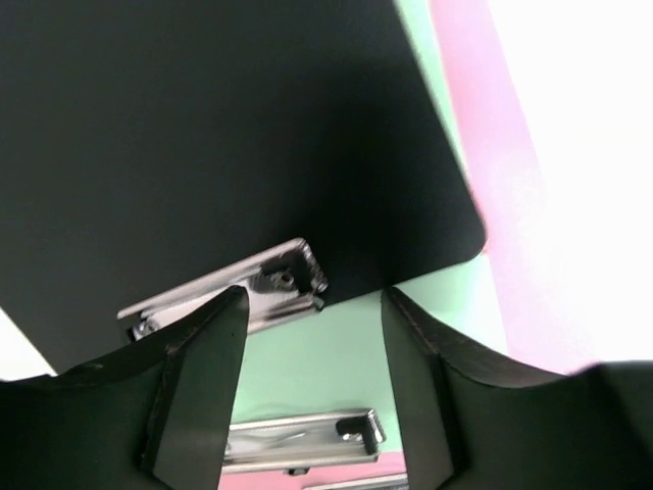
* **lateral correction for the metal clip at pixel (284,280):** Left by 0.4 in.
